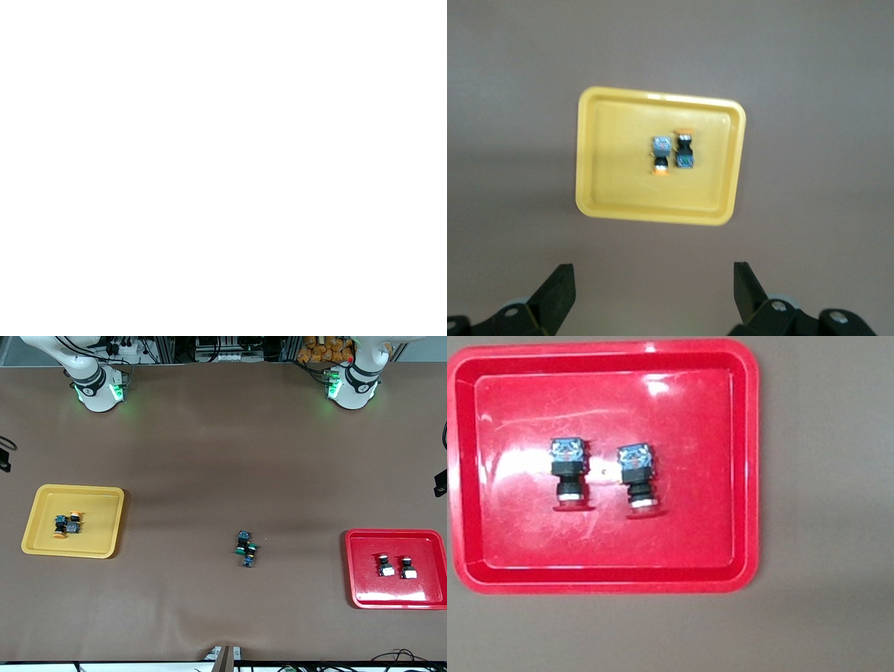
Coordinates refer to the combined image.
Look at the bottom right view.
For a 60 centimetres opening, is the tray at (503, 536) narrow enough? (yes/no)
yes
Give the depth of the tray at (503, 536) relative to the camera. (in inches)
about 23.7 inches
